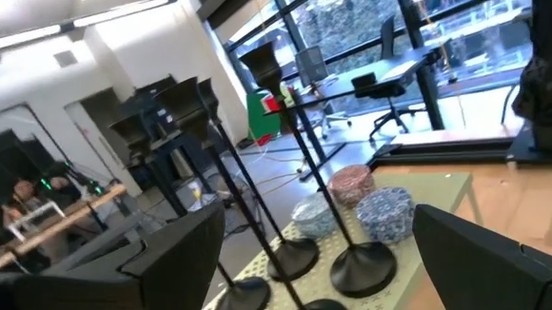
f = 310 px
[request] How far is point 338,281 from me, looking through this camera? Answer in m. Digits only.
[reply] 0.30
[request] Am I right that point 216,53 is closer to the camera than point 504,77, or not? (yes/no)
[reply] No
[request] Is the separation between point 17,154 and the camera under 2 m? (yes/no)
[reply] No
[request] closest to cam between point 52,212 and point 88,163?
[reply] point 52,212
